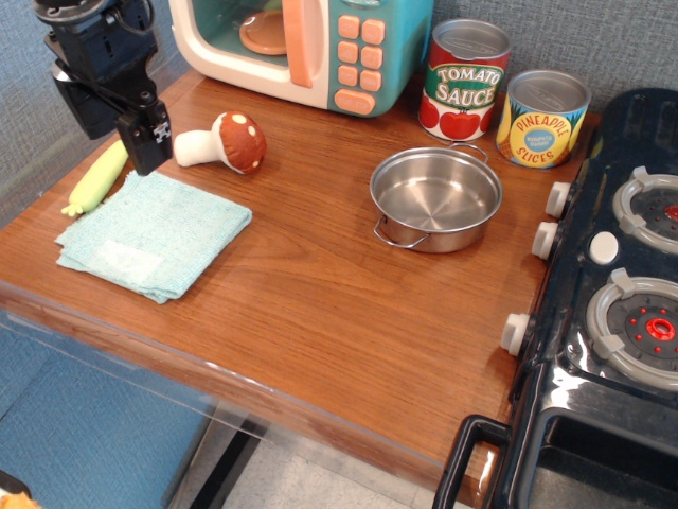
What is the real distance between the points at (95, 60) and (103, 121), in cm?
8.5
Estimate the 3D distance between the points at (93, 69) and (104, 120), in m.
0.081
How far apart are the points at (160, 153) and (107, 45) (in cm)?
7.7
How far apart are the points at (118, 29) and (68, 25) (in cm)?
3.2
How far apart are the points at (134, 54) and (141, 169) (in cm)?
7.0
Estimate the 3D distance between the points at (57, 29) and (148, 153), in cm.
8.8
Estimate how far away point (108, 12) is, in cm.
35.5
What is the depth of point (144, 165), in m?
0.407
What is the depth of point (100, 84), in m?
0.375
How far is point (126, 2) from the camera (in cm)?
36.1
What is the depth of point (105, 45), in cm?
36.5
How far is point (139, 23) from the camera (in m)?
0.375
